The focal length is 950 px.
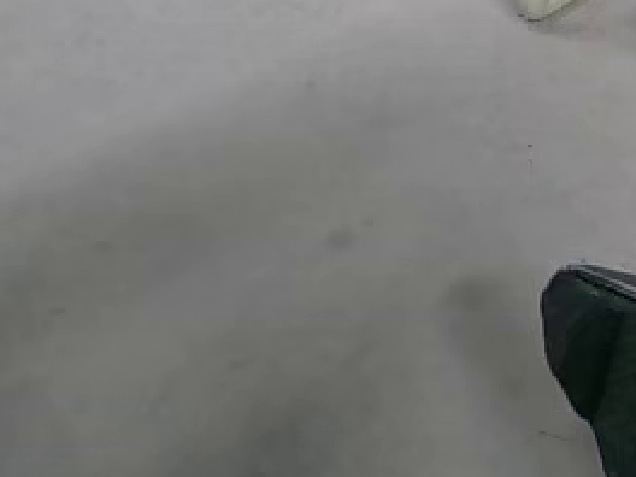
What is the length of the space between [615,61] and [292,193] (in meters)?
0.064

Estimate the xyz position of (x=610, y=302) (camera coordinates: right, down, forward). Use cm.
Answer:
(2.7, 0.6, 9.6)

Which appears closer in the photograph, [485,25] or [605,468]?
[605,468]

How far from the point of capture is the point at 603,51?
0.167 m

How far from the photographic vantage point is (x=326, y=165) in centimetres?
14.2

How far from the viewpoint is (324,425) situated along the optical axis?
0.369 feet

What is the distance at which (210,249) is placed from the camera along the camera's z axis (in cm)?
12.8

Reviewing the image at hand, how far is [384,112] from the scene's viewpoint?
5.94 inches

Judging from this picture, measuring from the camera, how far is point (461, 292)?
5.02 inches

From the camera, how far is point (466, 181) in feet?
0.464

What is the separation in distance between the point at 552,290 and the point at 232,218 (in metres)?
0.046

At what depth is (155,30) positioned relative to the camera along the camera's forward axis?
161 mm

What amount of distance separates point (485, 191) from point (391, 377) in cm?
3.6

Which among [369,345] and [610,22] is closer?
[369,345]

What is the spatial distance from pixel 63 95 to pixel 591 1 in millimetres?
96

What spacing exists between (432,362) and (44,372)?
0.155 ft

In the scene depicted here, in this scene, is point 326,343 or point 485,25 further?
point 485,25

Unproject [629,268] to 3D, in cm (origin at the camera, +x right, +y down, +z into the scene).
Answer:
(4.0, 0.4, 13.3)

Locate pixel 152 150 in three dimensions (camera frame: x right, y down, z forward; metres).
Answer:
(-0.025, -0.013, 0.140)

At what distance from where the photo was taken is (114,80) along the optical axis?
0.496 ft

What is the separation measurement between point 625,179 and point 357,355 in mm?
52
